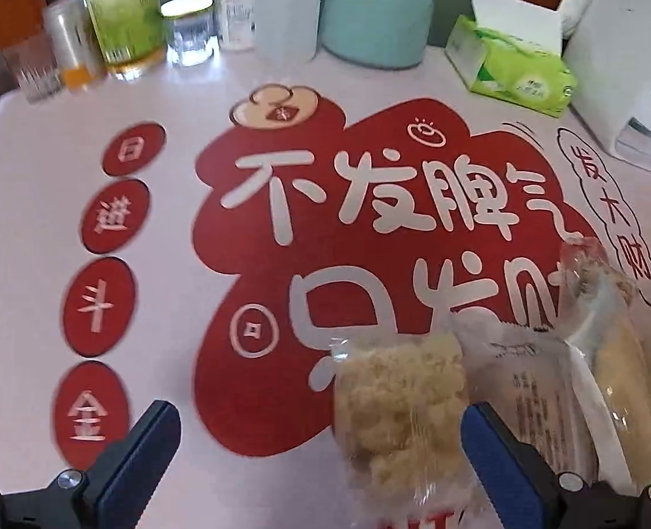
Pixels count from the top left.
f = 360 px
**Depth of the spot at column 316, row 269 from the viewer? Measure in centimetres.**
20.3 cm.

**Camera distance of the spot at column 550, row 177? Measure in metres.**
0.275 m.

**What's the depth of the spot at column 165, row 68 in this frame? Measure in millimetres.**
304 mm.

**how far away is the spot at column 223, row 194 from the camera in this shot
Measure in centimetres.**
22.4 cm.

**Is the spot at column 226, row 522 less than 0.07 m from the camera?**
No.

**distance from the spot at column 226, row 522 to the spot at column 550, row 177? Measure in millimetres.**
355 mm.

